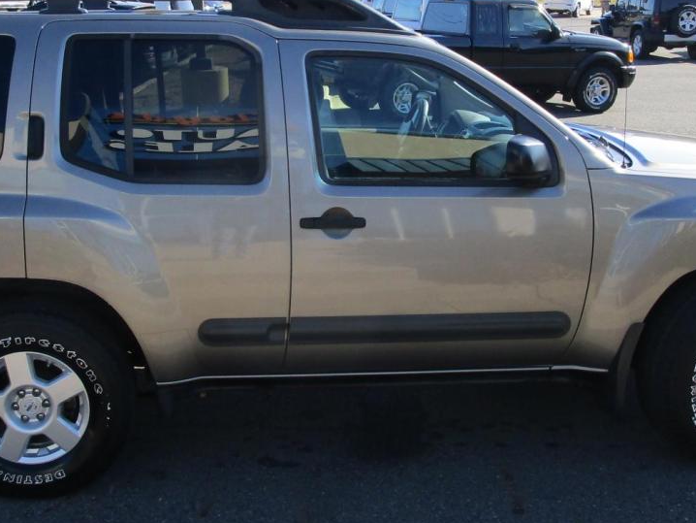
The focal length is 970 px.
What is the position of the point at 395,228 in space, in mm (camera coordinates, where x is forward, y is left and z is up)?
(3746, -180, 129)

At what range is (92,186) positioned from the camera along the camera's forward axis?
11.9ft

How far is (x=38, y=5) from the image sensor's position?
167 inches

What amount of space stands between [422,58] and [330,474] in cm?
175

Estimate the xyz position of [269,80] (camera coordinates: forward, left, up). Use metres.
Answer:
(3.73, 0.30, 0.70)

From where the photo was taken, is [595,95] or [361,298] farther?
[595,95]

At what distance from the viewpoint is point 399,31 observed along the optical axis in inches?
156

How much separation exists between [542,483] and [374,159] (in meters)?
1.49

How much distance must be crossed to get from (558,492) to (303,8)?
2215 millimetres

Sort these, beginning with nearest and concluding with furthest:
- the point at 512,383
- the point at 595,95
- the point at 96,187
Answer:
the point at 96,187, the point at 512,383, the point at 595,95

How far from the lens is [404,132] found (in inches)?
155

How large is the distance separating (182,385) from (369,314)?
31.6 inches

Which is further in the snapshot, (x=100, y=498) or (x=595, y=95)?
(x=595, y=95)

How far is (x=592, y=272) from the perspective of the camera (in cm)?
389

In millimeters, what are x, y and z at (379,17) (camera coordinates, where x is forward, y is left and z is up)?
(3938, -129, 999)

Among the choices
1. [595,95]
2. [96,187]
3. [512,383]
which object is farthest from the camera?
[595,95]

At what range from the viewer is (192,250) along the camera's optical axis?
12.0ft

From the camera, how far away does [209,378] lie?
3930 mm

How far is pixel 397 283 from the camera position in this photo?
12.5ft

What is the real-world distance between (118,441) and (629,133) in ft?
9.33

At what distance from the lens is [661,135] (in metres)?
4.99

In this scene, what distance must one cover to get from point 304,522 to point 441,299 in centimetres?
100
